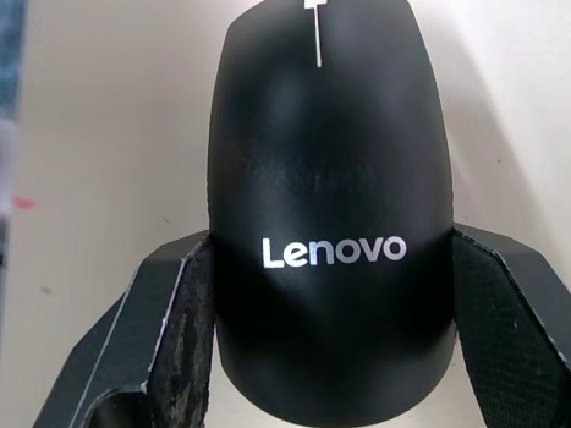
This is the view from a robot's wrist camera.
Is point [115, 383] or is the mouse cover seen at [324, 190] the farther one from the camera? mouse cover seen at [324, 190]
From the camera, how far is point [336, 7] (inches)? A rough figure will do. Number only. 4
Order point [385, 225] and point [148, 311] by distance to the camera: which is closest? point [148, 311]
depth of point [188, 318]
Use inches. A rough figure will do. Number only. 3
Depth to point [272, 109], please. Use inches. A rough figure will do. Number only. 4
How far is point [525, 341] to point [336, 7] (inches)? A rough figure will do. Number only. 3
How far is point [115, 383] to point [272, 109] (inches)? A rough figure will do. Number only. 2
